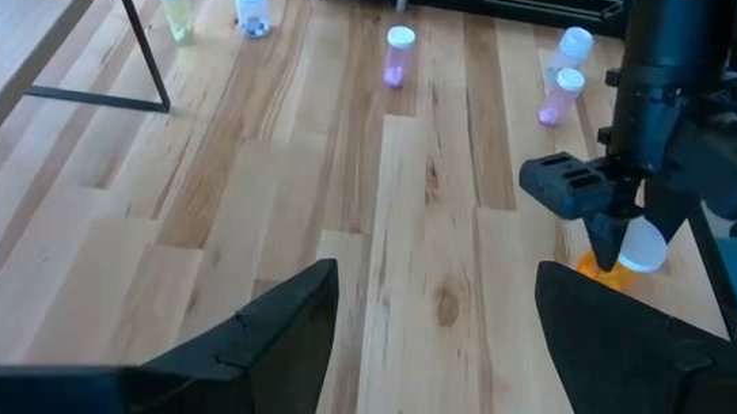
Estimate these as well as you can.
To guard the small pinkish bottle near column 401, row 34 against a sideways collision with the white cap near column 645, row 247, on which side of the small pinkish bottle near column 401, row 34 should a bumper go, right or left?

right

Which side edge of the image does the white cap near column 645, row 247 fail to be nearer to than the small pinkish bottle near column 401, row 34, right or left?

left

